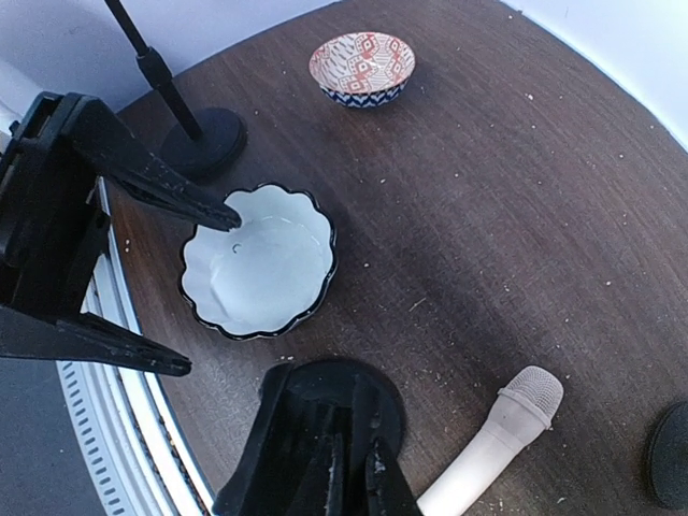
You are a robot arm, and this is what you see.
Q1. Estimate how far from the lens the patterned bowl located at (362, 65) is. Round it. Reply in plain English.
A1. Roughly 41 cm from the viewpoint.

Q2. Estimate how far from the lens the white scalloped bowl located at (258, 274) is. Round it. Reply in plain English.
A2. Roughly 33 cm from the viewpoint.

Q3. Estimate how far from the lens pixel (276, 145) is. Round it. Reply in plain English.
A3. Roughly 39 cm from the viewpoint.

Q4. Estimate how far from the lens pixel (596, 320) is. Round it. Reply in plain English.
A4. Roughly 28 cm from the viewpoint.

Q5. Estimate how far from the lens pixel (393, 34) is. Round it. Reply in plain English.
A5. Roughly 47 cm from the viewpoint.

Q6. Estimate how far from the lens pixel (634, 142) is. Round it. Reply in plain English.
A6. Roughly 36 cm from the viewpoint.

